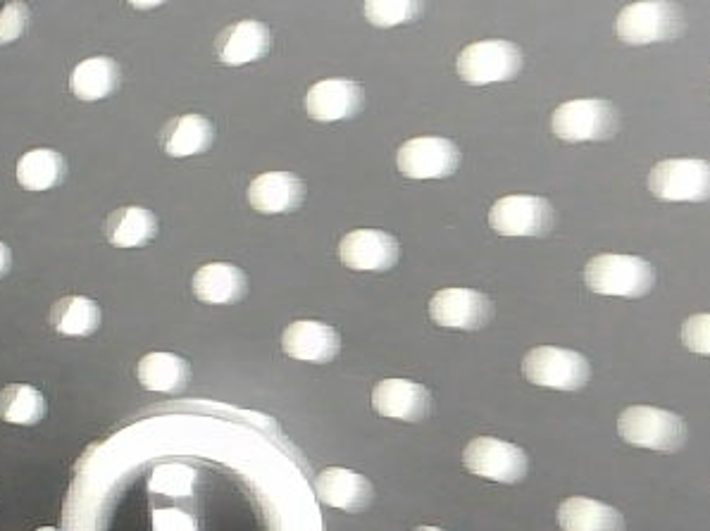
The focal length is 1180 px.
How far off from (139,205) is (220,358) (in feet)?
0.081

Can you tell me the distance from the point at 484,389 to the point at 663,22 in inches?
2.15

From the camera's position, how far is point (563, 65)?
165 mm

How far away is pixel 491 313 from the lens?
0.166m

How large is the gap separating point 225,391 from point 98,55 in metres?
0.051

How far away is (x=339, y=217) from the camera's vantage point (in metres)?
0.166

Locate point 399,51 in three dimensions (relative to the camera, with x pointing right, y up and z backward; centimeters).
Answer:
(0.6, 2.9, -16.5)

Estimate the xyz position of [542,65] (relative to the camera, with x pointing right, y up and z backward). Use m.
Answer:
(0.025, 0.027, -0.165)

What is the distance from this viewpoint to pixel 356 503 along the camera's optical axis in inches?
6.54

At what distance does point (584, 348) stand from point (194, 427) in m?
0.055

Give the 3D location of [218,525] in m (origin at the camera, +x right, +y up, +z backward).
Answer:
(-0.018, -0.035, -0.156)

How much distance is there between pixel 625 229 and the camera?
166 mm

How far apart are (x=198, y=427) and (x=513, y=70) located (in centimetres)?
6.5

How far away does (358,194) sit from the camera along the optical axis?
0.546 ft

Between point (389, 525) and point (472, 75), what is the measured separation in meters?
0.064

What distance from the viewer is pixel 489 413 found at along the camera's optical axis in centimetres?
16.6

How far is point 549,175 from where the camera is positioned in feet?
0.544

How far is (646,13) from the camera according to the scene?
6.48 inches
